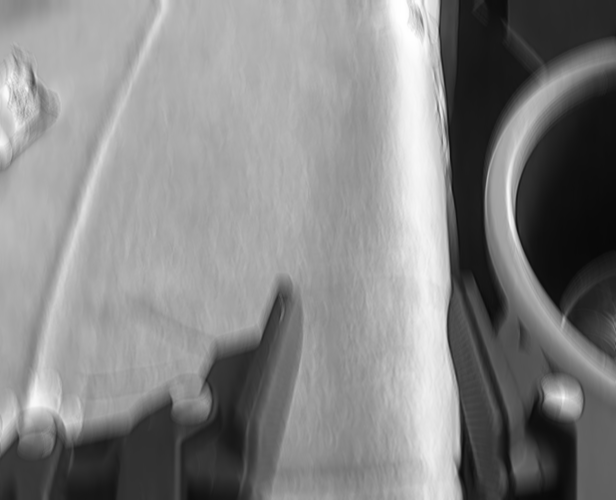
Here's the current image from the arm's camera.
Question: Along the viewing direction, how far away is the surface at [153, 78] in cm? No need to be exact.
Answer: Roughly 28 centimeters.

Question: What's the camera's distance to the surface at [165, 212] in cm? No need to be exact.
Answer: Roughly 22 centimeters.

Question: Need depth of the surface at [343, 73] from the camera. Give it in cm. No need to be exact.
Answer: Roughly 23 centimeters.

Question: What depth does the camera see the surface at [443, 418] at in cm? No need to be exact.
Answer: Roughly 15 centimeters.

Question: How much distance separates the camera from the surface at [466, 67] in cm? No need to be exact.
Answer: Roughly 116 centimeters.

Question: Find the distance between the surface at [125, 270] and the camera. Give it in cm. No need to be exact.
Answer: Roughly 20 centimeters.

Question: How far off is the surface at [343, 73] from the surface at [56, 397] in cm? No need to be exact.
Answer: Roughly 19 centimeters.

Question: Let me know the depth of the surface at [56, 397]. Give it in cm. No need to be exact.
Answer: Roughly 18 centimeters.

